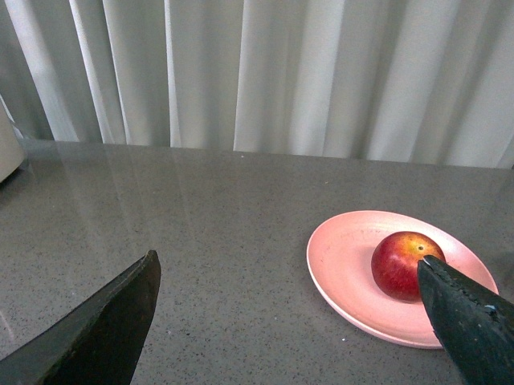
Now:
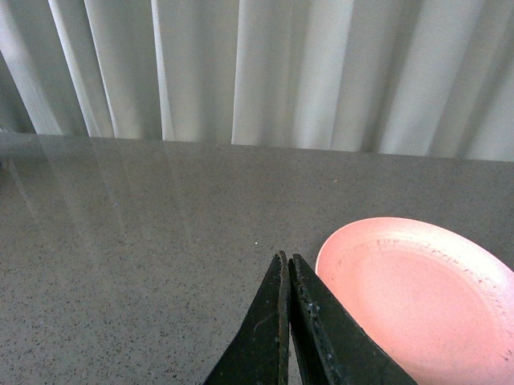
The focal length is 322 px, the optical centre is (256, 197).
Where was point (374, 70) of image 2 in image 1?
[360, 85]
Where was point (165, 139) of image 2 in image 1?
[172, 146]
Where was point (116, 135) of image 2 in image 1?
[128, 142]
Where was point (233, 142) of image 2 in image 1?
[235, 149]
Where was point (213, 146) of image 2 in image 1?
[216, 152]
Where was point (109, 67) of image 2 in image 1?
[125, 81]
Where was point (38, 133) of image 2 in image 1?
[56, 140]
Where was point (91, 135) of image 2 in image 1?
[105, 142]
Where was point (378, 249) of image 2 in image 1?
[362, 238]
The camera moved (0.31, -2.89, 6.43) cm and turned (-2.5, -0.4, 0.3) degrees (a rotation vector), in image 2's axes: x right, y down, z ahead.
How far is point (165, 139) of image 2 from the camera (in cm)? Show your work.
Same point in image 1: (172, 146)
Lens distortion: small
Corrected for the turn = (172, 146) rotated by (2.5, 0.4, -0.3) degrees = (173, 132)
Disparity in x = 173 - 165 = 8 px, too small to triangulate
Estimated depth: about 69.8 cm
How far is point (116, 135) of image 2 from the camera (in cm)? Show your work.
Same point in image 1: (128, 142)
Lens distortion: small
Corrected for the turn = (128, 142) rotated by (2.5, 0.4, -0.3) degrees = (129, 128)
Disparity in x = 129 - 116 = 13 px
Pixels from centre = 129 - 256 = -127 px
Depth = (focal length * move right - pixels from centre * move ahead) / disparity = (322 * 0.31 - (-127) * 6.43) / 13 = (99.82 - (-816.61)) / 13 = 916.43 / 13 = 70.5 cm
